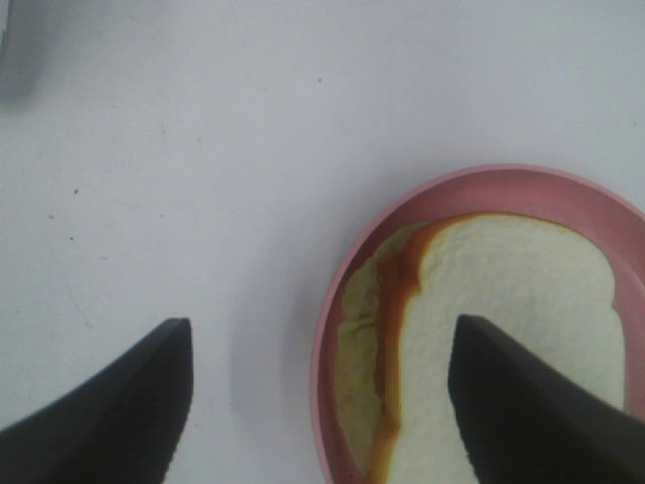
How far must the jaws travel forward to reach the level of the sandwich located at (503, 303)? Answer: Approximately 8.9 cm.
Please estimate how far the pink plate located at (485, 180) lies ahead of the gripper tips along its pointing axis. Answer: Roughly 14.7 cm ahead of the tips.
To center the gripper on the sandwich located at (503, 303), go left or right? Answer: That's right.
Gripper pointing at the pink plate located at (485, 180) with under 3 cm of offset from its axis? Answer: no
